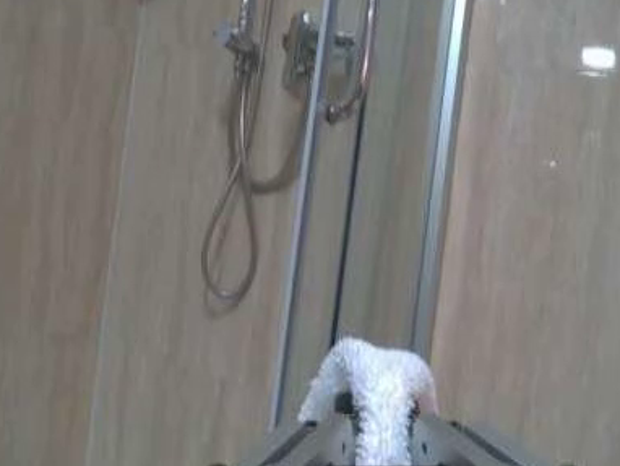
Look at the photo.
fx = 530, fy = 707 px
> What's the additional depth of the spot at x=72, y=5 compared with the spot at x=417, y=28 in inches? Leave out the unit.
6.7
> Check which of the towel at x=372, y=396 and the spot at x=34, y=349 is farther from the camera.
spot at x=34, y=349
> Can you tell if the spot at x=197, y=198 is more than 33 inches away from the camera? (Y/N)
Y.
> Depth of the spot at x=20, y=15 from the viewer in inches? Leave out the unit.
41.8
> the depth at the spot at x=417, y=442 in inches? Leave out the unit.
7.5
